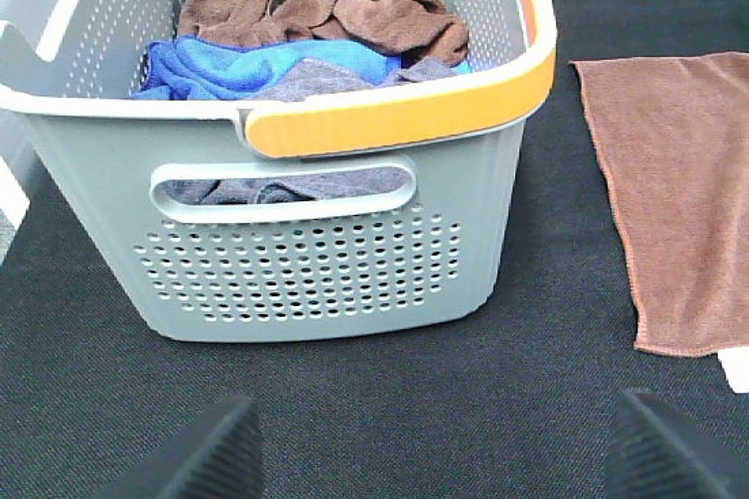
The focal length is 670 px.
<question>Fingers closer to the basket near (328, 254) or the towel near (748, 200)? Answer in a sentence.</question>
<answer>The basket is the closer one.</answer>
